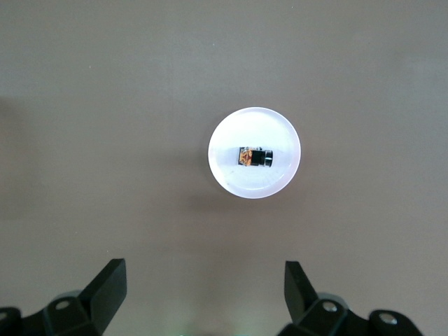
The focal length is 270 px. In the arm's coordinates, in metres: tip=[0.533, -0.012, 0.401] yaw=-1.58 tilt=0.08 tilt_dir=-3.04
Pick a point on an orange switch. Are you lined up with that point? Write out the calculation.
Orange switch: pixel (255, 157)
Spot straight below the gripper: (216, 159)
Offset right in the picture ≈ 0.076 m
Offset up in the picture ≈ 0.007 m
Picture right, in the arm's axes = (cos(yaw), sin(yaw)) = (cos(-1.58), sin(-1.58)) = (-0.009, -1.000)
Picture up, in the arm's axes = (-sin(yaw), cos(yaw)) = (1.000, -0.009)
Move = offset right × picture right + offset up × picture up = 0.076 × (-0.009, -1.000) + 0.007 × (1.000, -0.009) = (0.006, -0.076) m
New position = tip + move = (0.533, -0.012) + (0.006, -0.076) = (0.539, -0.088) m
Distance to move = √(0.006² + (-0.076)²) = 0.076 m
Lined up (within 0.02 m)? 0.076 ≥ 0.02, so no
